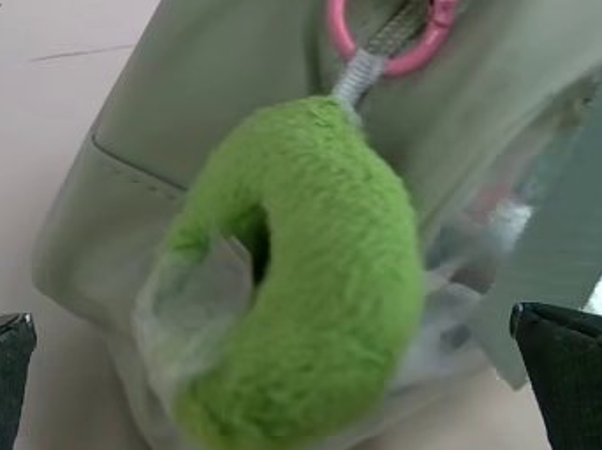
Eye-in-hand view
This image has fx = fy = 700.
### depth of the green plush keychain @ (312,297)
Use centimetres.
The camera is 8.7 centimeters from the green plush keychain @ (312,297).

### What's the range from the camera to the surface at (541,20)? Use centimetres.
13.0 centimeters from the camera.

### How far does the camera sit from the surface at (270,415)? Use centimetres.
It's 8.3 centimeters away.

### Which lies at a shorter distance from the camera: the surface at (374,53) or the surface at (240,394)?
I'd say the surface at (240,394).

### Farther one, the surface at (551,92) or the surface at (201,371)?
The surface at (551,92) is more distant.

### How far is the surface at (335,361) from the green plush keychain @ (312,297)? Use centimetres.
~0.9 centimeters

